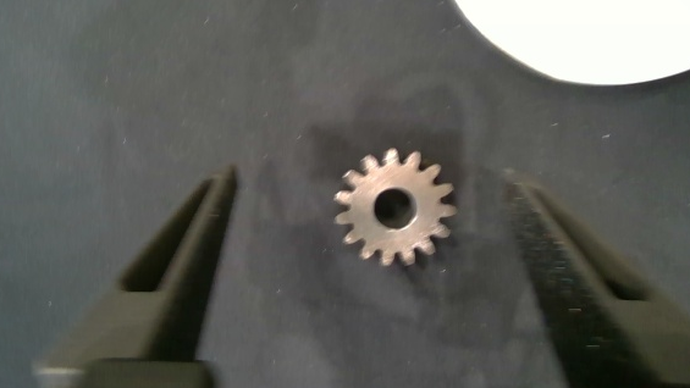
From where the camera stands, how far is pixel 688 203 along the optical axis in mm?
161

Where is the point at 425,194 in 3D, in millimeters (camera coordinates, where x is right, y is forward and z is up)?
(31, 154, 0)

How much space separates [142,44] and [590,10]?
0.565ft

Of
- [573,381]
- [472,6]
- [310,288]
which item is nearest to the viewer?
[573,381]

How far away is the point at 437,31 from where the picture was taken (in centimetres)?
15.3

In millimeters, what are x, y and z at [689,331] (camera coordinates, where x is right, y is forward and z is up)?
(60, 70, -24)

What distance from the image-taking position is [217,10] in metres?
0.153

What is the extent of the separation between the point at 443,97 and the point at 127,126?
0.429 feet

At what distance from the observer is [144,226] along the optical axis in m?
0.171

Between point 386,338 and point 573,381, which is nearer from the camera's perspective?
point 573,381

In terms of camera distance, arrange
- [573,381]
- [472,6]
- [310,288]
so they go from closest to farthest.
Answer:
1. [573,381]
2. [472,6]
3. [310,288]

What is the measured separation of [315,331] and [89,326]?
11.9 cm

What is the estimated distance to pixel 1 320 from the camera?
0.181 meters

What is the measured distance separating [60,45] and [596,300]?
20.2cm

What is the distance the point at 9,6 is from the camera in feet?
0.513

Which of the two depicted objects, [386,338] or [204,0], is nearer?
[204,0]

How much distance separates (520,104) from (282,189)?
0.101m

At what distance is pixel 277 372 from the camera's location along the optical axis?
182 millimetres

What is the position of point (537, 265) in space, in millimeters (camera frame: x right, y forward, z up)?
(49, 102, -18)

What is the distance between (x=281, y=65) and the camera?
15.7 centimetres

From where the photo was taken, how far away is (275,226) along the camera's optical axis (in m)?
0.169

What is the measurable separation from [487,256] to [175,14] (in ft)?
0.530
